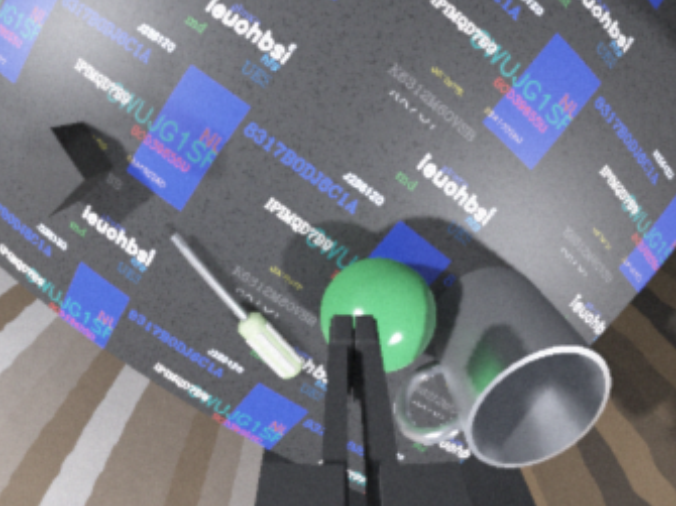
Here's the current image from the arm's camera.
camera range to the mug at 491,345	20.5 centimeters.
proximity winner the ball at 388,303 vs the screwdriver at 253,323	The ball.
the block at 63,166 camera depth	20.8 centimeters.
point 164,444 distance from viewpoint	63.5 centimeters.
camera-to-point 448,301 distance	26.7 centimeters.
point 338,41 distance from lens	22.3 centimeters.
proximity winner point 19,466 vs point 513,35	Point 513,35.
